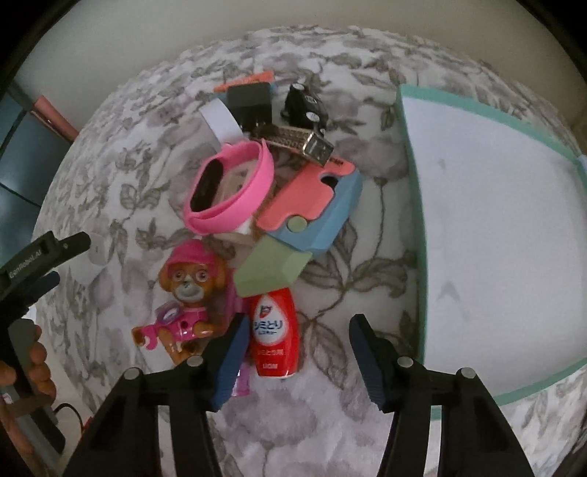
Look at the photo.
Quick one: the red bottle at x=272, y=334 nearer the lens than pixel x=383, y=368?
no
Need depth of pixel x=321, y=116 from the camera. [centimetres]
14.0 centimetres
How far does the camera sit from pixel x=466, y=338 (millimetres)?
107 millimetres
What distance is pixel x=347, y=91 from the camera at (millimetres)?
174 millimetres
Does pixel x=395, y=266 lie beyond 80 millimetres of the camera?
yes
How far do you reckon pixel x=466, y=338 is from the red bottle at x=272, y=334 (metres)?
0.121 metres
